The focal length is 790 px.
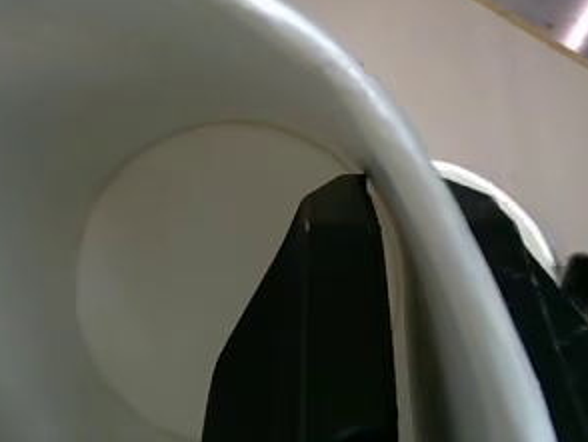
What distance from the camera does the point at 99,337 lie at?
133 mm

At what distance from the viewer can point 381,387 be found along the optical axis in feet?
0.209

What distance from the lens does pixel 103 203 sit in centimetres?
12.9

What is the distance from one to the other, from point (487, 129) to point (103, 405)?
170 mm

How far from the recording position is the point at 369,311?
2.69 inches

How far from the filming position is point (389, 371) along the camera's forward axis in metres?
0.065

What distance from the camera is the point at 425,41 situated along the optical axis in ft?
0.888

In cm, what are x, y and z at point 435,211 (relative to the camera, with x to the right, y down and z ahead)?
(1.3, -0.1, 7.2)

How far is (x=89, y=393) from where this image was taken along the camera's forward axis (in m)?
0.128

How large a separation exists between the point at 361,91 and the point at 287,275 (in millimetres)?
18

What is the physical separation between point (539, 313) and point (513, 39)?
21.3 centimetres

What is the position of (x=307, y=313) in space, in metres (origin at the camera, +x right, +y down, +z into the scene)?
(0.001, 0.008, 0.068)

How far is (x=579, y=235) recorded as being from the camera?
243 millimetres

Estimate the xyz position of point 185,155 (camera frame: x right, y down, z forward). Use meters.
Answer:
(-0.017, -0.010, 0.122)

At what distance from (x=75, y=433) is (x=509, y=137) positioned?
17.8 centimetres

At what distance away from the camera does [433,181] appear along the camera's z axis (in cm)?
7.3
